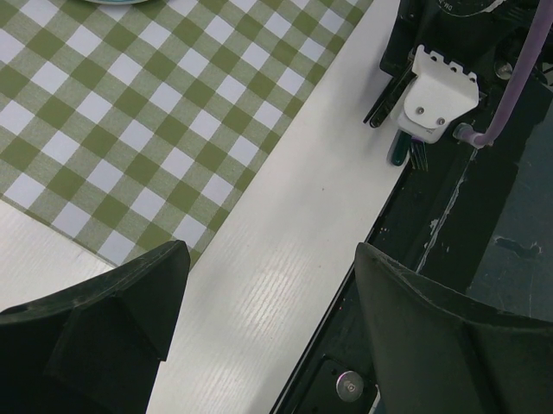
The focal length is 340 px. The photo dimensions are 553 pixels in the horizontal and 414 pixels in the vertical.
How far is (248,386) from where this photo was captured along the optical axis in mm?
330

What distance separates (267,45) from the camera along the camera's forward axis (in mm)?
380

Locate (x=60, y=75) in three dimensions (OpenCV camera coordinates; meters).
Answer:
(-0.213, -0.131, 0.324)

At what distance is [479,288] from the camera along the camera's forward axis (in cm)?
40.2

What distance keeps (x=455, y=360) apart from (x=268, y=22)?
0.41 metres

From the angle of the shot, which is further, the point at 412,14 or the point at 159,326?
the point at 412,14

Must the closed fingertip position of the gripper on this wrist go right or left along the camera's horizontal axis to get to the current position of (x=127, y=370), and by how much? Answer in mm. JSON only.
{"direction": "left", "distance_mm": 37}

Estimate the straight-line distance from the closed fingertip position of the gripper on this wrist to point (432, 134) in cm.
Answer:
19.8

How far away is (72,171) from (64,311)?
295 millimetres

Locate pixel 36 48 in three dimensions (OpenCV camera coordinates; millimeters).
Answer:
(-235, -156, 322)

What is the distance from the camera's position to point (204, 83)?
35.7 cm

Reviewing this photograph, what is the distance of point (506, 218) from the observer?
1.392 feet

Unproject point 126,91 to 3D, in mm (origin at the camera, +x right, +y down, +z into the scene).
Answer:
(-154, -119, 337)

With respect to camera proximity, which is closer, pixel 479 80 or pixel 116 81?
pixel 479 80

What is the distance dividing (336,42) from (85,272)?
36.7 centimetres

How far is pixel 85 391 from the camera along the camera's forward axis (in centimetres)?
7.4

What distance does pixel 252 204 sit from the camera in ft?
1.16

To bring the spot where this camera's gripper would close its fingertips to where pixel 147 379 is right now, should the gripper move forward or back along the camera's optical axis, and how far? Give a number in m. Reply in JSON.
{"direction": "back", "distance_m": 0.044}

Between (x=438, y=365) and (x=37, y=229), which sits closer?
(x=438, y=365)

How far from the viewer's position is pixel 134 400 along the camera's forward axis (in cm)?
9.7

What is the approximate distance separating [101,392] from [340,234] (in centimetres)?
31.2

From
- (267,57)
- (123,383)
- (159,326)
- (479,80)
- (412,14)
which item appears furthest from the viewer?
(267,57)

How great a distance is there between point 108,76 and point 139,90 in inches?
1.26

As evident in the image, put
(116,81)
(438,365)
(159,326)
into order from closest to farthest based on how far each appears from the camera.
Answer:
(438,365) → (159,326) → (116,81)

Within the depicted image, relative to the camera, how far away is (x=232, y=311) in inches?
13.21

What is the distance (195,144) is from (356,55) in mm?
223

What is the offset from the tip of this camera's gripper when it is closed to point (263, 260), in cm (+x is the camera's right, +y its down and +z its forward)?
(-1.2, 3.5, 19.9)
